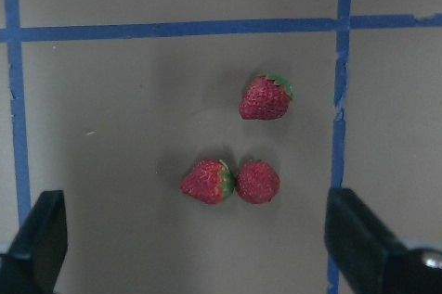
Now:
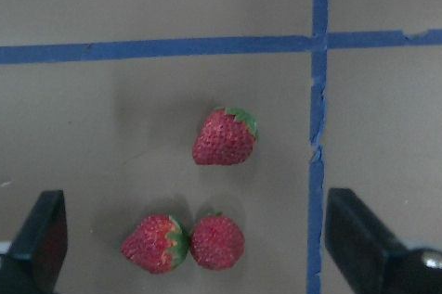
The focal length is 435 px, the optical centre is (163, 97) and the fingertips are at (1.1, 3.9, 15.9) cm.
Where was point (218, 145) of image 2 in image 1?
[261, 103]
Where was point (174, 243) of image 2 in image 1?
[224, 179]
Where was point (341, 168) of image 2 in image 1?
[360, 126]
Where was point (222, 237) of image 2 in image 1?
[262, 177]
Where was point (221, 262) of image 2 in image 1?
[261, 195]
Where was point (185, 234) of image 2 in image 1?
[231, 174]
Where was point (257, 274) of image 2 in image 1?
[289, 210]
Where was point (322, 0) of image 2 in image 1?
out of view
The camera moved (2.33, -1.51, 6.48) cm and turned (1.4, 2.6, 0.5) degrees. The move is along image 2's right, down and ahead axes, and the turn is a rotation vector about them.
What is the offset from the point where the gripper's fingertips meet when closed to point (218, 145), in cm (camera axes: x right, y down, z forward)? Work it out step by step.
Same point in image 1: (261, 103)
Lens distortion: small
With the camera's turn undone = (261, 103) rotated by (-1.4, -2.6, -0.5) degrees = (241, 113)
Parallax in y = 113 - 145 = -32 px
Pixels from centre = 113 - 97 = 16 px
Depth = (focal length * move down - pixels from centre * move ahead) / parallax = (435 * (-1.51) - 16 * 6.48) / (-32) = (-656.85 - 103.68) / (-32) = -760.53 / (-32) = 23.8 cm
Right of the camera = (x - centre x) * depth / focal length = (218 - 163) * 23.8 / 435 = 3.0 cm
Down from the camera = (y - centre y) * depth / focal length = (145 - 97) * 23.8 / 435 = 2.6 cm
Offset = (right, down, depth) - fingertips = (3.0, 2.6, 23.8) - (1.1, 3.9, 15.9) = (1.9, -1.3, 7.9) cm
If I closed now, would that point be between the fingertips? no
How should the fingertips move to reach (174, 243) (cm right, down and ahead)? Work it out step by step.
Same point in image 1: (224, 179)
Lens distortion: small
With the camera's turn undone = (224, 179) rotated by (-1.4, -2.6, -0.5) degrees = (205, 189)
Parallax in y = 189 - 243 = -54 px
Pixels from centre = 189 - 97 = 92 px
Depth = (focal length * move down - pixels from centre * move ahead) / parallax = (435 * (-1.51) - 92 * 6.48) / (-54) = (-656.85 - 596.16) / (-54) = -1253.01 / (-54) = 23.2 cm
Right of the camera = (x - centre x) * depth / focal length = (174 - 163) * 23.2 / 435 = 0.6 cm
Down from the camera = (y - centre y) * depth / focal length = (243 - 97) * 23.2 / 435 = 7.8 cm
Offset = (right, down, depth) - fingertips = (0.6, 7.8, 23.2) - (1.1, 3.9, 15.9) = (-0.5, 3.9, 7.3) cm
If I closed now, would that point be between the fingertips? no
